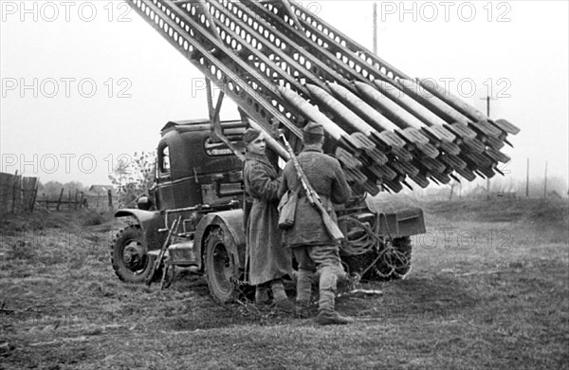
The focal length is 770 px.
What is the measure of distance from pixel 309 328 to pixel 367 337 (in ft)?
2.35

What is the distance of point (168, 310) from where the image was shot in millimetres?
8883

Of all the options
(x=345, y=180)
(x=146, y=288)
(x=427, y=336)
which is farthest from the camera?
(x=146, y=288)

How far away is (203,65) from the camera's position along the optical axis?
33.0 ft

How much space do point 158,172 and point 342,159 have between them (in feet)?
16.1

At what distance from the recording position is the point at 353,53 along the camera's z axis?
10305 mm

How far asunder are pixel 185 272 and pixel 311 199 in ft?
17.9

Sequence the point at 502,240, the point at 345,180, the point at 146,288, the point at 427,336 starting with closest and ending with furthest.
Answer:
the point at 427,336 < the point at 345,180 < the point at 146,288 < the point at 502,240

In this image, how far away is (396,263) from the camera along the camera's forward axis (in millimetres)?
10594

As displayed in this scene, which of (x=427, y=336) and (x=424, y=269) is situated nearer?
(x=427, y=336)

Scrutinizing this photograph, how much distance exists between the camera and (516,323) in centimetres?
690

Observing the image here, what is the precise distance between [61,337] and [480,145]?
187 inches

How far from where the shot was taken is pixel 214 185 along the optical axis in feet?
36.7

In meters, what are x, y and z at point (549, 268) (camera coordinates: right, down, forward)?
(3.98, 1.26, 11.53)

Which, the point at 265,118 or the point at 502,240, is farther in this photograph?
the point at 502,240

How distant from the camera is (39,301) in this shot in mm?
9703

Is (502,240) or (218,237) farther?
(502,240)

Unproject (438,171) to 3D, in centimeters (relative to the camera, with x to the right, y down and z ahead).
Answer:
(168, -15, 838)

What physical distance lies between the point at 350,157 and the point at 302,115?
3.24ft

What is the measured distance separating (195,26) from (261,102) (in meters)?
1.98

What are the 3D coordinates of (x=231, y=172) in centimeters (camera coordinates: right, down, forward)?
(-78, -19, 1141)

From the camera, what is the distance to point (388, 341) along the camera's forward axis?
6.01 metres

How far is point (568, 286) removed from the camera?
9594 mm
